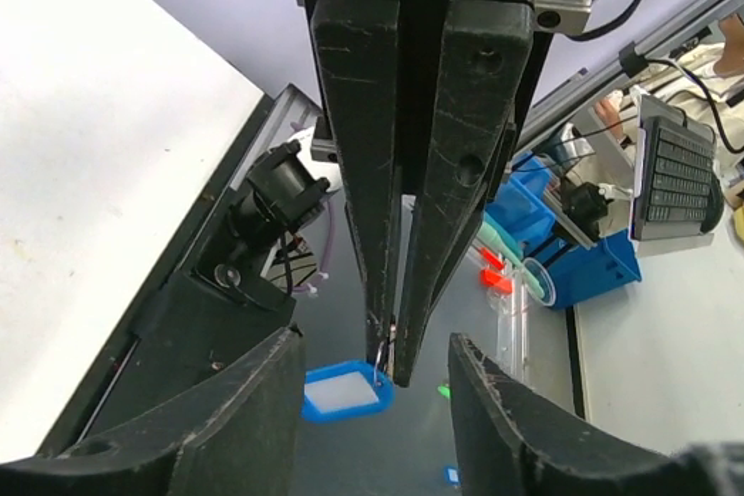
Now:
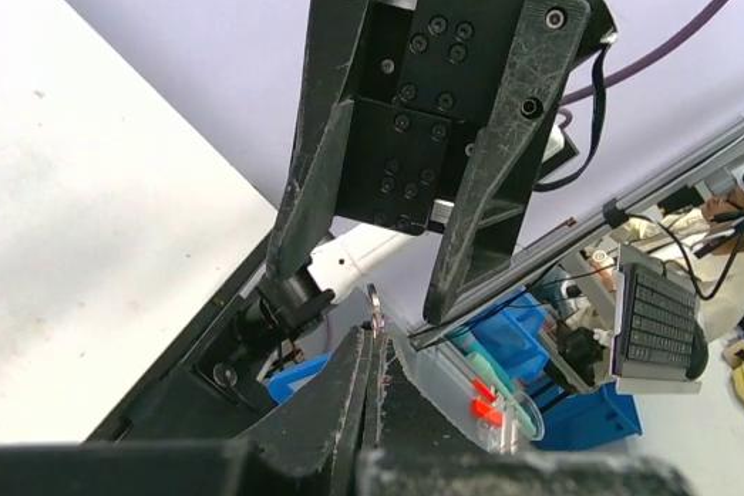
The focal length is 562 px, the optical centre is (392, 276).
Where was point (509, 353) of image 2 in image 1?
[515, 217]
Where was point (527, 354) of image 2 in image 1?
[533, 217]
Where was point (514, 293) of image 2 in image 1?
[521, 157]
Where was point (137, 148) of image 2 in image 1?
[87, 28]
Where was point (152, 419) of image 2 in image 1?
[159, 331]
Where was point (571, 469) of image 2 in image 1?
on the gripper
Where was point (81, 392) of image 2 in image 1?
[79, 313]
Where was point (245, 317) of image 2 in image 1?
[239, 212]
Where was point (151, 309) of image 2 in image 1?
[137, 214]
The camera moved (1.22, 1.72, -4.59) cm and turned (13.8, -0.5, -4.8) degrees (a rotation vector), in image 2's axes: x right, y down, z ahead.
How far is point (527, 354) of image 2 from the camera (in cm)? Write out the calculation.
Match in image 1: (533, 217)
Lens distortion: small
Corrected for the turn = (533, 217) rotated by (-13.8, 0.5, 4.8) degrees = (538, 365)
Parallax in x = 538 - 527 = 11 px
Pixels from centre = 538 - 392 = 146 px
Depth = (focal length · move right - pixels from centre · move ahead) / parallax = (562 · 1.22 - 146 · (-4.59)) / 11 = (685.64 - (-670.14)) / 11 = 1355.78 / 11 = 123.3 cm
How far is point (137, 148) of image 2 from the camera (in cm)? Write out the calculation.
Match in image 1: (87, 28)
Lens distortion: small
Corrected for the turn = (87, 28) rotated by (-13.8, 0.5, 4.8) degrees = (131, 156)
Parallax in y = 156 - 148 = 8 px, too small to triangulate
Depth ≈ 74.6 cm
